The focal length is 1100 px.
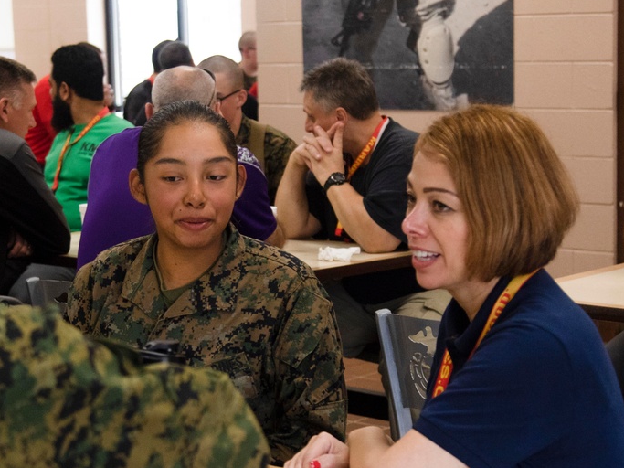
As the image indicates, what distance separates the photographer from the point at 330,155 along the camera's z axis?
13.5 ft

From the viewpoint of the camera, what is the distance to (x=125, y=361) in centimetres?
96

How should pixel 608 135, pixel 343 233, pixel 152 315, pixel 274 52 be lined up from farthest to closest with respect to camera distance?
pixel 274 52 → pixel 608 135 → pixel 343 233 → pixel 152 315

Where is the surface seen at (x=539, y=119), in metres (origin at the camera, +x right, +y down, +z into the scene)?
(1.09, -0.55, 5.33)

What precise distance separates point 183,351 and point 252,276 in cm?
21

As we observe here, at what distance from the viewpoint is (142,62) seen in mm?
9268

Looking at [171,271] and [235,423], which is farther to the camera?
[171,271]

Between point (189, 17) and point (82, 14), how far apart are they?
88 cm

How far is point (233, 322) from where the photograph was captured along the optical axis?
2196 mm

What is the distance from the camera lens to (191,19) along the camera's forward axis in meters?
8.99

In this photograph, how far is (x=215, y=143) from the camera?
96.0 inches

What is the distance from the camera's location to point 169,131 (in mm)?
2435

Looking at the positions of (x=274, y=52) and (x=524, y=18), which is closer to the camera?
(x=524, y=18)

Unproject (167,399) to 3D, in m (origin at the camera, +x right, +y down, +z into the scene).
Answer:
(-0.13, 0.14, 0.95)

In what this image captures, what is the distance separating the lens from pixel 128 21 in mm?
9179

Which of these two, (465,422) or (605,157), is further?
(605,157)

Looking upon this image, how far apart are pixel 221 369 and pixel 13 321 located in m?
1.28

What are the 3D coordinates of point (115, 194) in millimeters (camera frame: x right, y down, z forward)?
(-581, -118, 3225)

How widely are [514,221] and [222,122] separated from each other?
1013mm

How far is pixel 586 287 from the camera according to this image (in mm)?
3022

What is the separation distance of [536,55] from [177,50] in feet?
6.84

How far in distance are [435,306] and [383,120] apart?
31.9 inches

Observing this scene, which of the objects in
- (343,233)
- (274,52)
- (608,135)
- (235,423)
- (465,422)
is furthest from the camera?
(274,52)
